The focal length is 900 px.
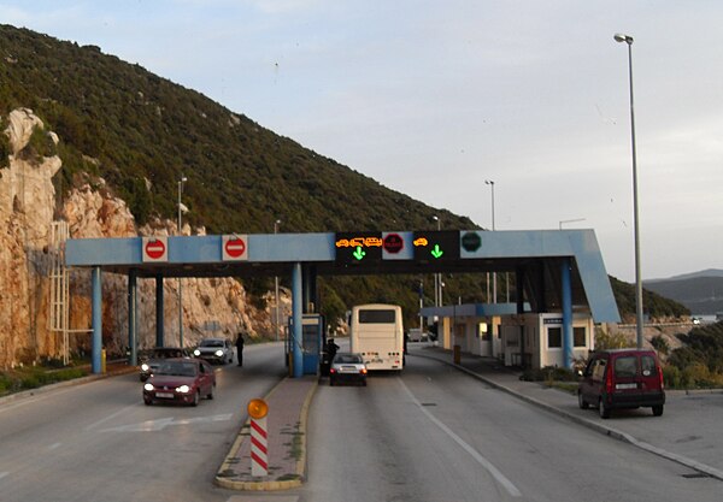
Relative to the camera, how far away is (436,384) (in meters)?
39.1

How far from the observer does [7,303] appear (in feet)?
138

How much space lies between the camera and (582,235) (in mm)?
40344

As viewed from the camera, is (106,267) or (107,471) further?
(106,267)

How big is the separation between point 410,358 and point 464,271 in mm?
11814

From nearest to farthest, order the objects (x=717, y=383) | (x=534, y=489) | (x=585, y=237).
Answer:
(x=534, y=489), (x=717, y=383), (x=585, y=237)

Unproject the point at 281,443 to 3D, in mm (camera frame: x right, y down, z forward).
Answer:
(-1605, 3862, 18047)

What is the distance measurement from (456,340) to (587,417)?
157 feet

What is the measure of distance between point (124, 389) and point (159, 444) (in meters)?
16.3

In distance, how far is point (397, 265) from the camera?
157 ft

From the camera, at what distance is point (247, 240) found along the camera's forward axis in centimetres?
4062

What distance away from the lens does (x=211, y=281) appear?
261 feet

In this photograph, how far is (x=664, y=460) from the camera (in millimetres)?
16438

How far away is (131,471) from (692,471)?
9.48 meters

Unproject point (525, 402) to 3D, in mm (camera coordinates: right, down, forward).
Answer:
(5451, 5032, 29859)

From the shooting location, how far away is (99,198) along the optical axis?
60.2m

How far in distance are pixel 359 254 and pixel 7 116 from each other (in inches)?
840

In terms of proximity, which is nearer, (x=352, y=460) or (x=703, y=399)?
(x=352, y=460)

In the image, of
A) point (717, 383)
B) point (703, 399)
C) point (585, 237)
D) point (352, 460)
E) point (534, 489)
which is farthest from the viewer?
point (585, 237)

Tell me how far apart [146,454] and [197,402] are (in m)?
10.5

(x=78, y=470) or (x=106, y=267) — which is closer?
(x=78, y=470)

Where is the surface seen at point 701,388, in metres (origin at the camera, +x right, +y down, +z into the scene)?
(11.91, 4.81, 31.53)

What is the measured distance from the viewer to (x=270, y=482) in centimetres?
1361
